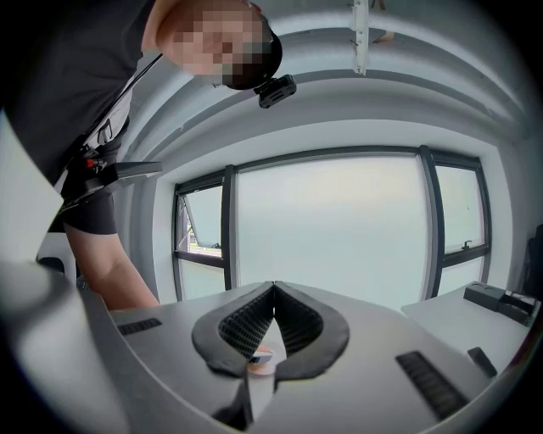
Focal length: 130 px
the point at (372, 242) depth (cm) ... 76.9
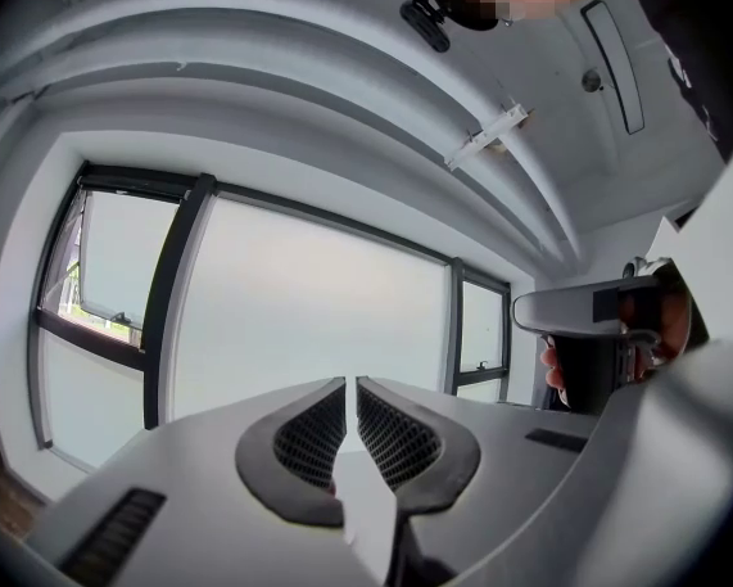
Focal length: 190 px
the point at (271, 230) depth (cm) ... 86.6
